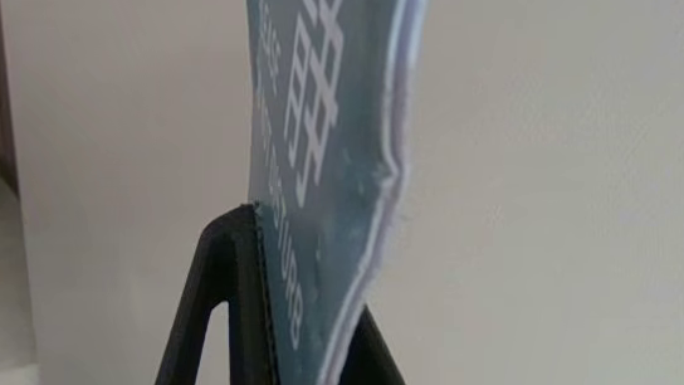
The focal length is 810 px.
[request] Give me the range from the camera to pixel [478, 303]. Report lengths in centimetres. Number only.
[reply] 40.9
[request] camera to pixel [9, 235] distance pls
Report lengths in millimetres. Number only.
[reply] 1068
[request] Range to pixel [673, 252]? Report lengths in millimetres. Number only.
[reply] 332
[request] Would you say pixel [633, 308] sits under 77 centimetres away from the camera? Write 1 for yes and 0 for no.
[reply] 1
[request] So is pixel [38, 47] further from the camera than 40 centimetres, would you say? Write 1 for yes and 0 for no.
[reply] 1
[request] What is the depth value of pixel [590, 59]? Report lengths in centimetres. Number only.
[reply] 30.9
